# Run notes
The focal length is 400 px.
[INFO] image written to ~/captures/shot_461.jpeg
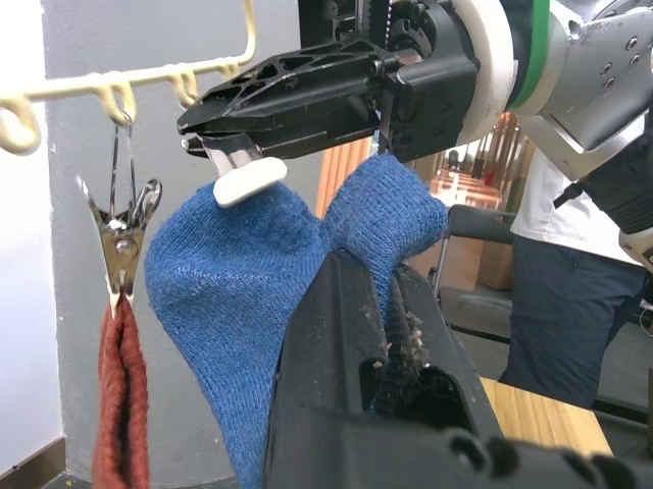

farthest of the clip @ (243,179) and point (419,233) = clip @ (243,179)
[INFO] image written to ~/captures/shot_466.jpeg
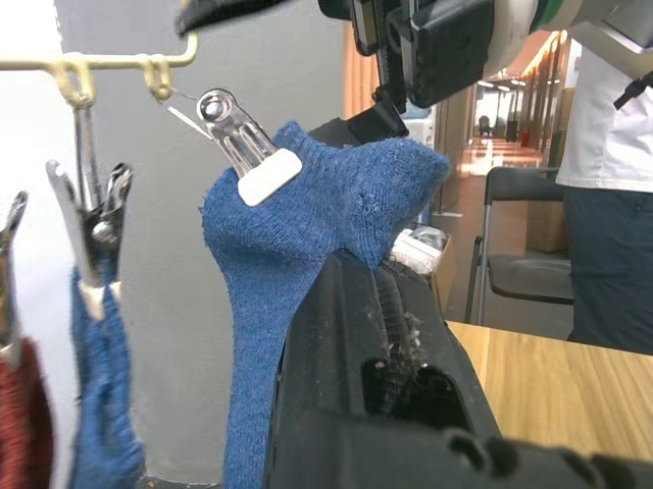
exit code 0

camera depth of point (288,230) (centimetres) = 11.7
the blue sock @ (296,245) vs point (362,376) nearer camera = point (362,376)
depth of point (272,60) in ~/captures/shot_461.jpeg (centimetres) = 13.0
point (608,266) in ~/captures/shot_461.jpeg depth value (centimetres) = 77.9
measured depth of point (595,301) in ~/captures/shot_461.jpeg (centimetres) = 79.6
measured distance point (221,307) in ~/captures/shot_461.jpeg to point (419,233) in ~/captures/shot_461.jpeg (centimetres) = 5.3
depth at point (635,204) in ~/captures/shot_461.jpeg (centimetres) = 21.3
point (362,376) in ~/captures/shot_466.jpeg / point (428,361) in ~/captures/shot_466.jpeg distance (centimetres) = 1.1
